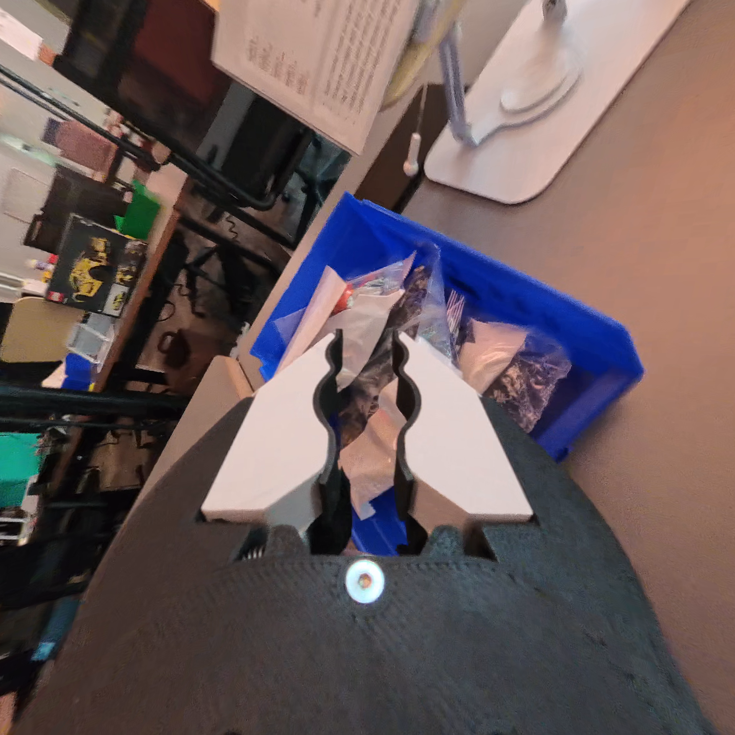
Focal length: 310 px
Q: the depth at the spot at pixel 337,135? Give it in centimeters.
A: 22.6
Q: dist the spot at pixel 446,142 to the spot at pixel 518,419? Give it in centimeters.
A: 34.8
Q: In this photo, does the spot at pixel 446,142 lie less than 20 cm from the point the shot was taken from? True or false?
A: false
